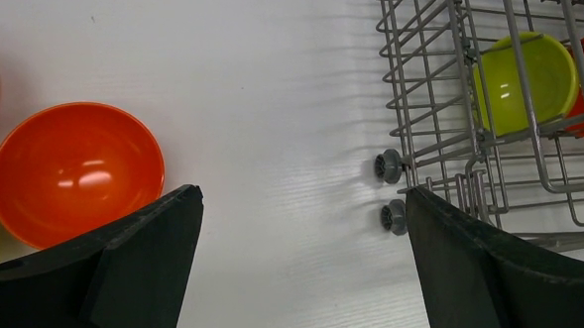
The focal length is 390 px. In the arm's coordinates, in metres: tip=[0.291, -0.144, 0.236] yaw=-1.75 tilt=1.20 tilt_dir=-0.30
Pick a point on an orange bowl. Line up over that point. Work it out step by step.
Orange bowl: at (79, 169)
Spot straight below the gripper: (241, 237)
Offset right in the picture ≈ -0.136 m
Offset up in the picture ≈ 0.050 m
Picture right, in the arm's axes = (cos(yaw), sin(yaw)) = (cos(-1.75), sin(-1.75)) = (-0.178, -0.984)
Picture up, in the arm's axes = (-sin(yaw), cos(yaw)) = (0.984, -0.178)
Move = offset right * picture right + offset up * picture up = -0.136 * (-0.178, -0.984) + 0.050 * (0.984, -0.178) = (0.073, 0.125) m
Goal = tip + move = (0.291, -0.144) + (0.073, 0.125) = (0.364, -0.019) m
Length of the move = sqrt(0.073^2 + 0.125^2) = 0.145 m
Lined up before moving (within 0.02 m)? 0.145 >= 0.02, so no
